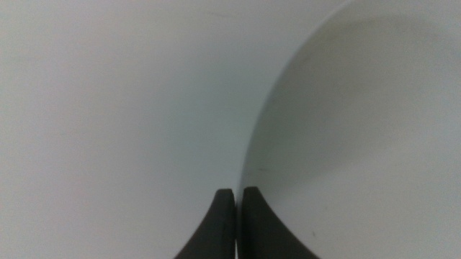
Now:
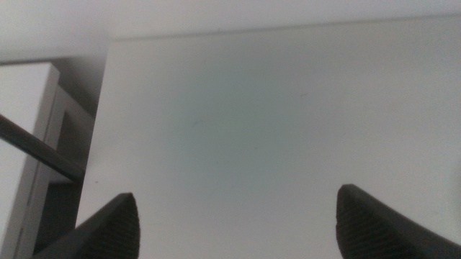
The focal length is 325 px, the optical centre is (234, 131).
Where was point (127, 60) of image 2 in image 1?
out of view
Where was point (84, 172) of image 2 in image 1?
out of view
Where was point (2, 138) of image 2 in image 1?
out of view
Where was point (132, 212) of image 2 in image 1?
on the gripper
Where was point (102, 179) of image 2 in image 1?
out of view
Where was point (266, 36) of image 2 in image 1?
out of view
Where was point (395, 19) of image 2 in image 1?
out of view
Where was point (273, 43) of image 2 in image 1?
out of view
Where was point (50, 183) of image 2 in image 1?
out of view
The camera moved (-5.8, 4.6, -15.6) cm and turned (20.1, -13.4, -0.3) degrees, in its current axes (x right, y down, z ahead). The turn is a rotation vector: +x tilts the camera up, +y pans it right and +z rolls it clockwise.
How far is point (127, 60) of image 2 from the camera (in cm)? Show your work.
Match in image 1: out of view, so can't triangulate
Estimated depth ≈ 50.8 cm
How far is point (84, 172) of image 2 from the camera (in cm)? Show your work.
Match in image 1: out of view, so can't triangulate
Estimated depth ≈ 43.1 cm
